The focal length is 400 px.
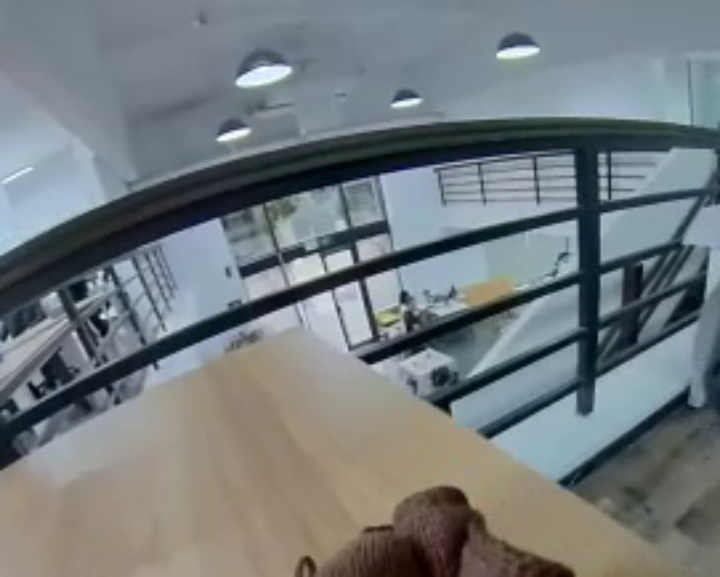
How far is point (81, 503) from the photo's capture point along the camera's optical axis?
32.0cm

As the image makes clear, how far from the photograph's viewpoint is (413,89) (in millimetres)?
5909

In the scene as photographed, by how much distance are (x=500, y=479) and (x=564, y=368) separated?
1.085 metres

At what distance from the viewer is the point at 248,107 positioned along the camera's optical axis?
18.378 feet

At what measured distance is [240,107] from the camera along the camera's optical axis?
553.5cm

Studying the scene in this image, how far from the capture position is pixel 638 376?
128.7cm

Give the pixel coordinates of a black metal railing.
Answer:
(458,176)

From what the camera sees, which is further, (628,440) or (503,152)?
(628,440)

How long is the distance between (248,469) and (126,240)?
0.442 metres

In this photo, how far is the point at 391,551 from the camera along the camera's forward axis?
85 mm

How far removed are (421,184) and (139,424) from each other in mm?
6301

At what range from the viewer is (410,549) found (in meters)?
0.085

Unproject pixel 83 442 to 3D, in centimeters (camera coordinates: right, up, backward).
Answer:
(-36.8, -17.1, -46.0)

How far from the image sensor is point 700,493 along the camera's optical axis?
843 mm

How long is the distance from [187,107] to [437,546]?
6034 millimetres

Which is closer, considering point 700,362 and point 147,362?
point 700,362

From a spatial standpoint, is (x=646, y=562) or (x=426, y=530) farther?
(x=646, y=562)

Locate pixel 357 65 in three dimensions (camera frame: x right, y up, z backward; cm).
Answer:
(-10.7, 306.0, -559.6)
